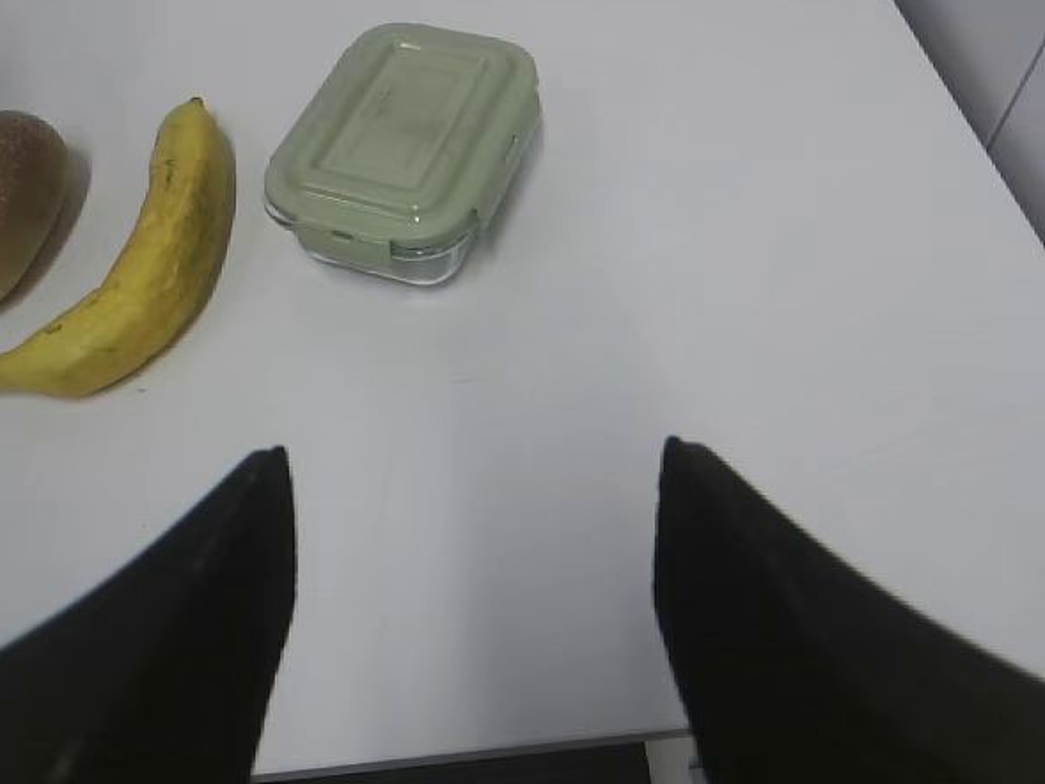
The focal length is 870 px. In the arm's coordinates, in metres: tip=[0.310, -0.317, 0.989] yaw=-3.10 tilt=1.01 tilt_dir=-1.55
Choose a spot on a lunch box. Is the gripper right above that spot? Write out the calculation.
Lunch box: at (408, 146)
Spot straight below the gripper: (447, 749)
Gap right in the picture ≈ -0.019 m
Gap up in the picture ≈ 0.243 m
Picture right, in the arm's axes = (cos(yaw), sin(yaw)) = (cos(-3.10), sin(-3.10)) = (-0.999, -0.042)
Picture up, in the arm's axes = (-sin(yaw), cos(yaw)) = (0.042, -0.999)
Move = gap right · picture right + gap up · picture up = -0.019 · (-0.999, -0.042) + 0.243 · (0.042, -0.999) = (0.029, -0.242) m
New position = tip + move = (0.310, -0.317) + (0.029, -0.242) = (0.339, -0.559) m
Distance to move = √(0.029² + (-0.242)²) = 0.244 m
Lined up (within 0.02 m)? 0.244 ≥ 0.02, so no
